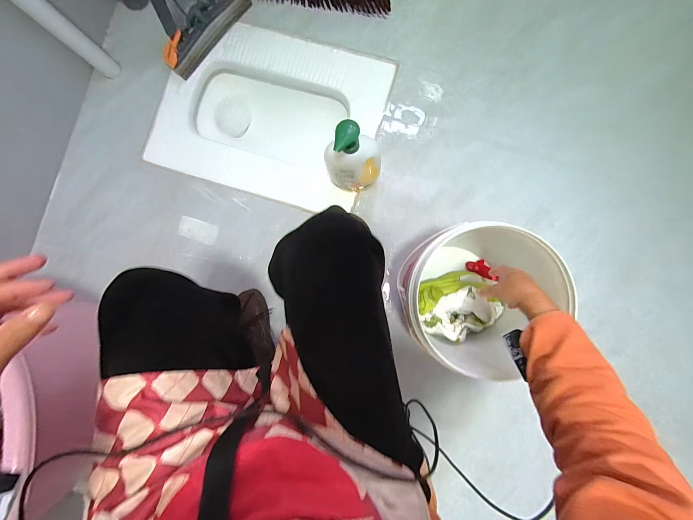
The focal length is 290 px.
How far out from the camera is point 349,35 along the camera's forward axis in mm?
820

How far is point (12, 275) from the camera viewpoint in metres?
0.23

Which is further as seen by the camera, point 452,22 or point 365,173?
point 452,22

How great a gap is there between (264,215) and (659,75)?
1.07m

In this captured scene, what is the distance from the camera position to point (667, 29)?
730mm

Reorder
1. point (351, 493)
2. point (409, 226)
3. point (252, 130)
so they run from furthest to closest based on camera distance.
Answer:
point (252, 130) > point (409, 226) > point (351, 493)

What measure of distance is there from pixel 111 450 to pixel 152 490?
0.08 metres

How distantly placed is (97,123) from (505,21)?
119.1cm

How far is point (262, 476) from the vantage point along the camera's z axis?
12.04 inches

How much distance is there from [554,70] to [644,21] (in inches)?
9.15

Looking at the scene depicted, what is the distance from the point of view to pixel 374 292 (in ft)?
1.15

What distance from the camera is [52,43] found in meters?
0.82

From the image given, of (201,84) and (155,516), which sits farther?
(201,84)

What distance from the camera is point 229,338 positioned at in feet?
1.75

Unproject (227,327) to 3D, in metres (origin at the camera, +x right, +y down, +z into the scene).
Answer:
(-0.216, 0.123, 0.530)

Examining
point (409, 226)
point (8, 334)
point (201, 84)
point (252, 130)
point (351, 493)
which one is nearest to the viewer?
point (8, 334)

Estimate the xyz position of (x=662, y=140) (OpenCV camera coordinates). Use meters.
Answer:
(0.774, -0.292, 0.715)

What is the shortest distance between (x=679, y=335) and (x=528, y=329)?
724mm

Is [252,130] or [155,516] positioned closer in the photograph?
[155,516]

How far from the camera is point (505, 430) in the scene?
72.6 cm

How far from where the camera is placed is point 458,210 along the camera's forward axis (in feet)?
2.53

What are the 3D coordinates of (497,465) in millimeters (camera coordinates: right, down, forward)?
(372, 506, 718)

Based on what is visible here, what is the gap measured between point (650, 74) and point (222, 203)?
45.54 inches
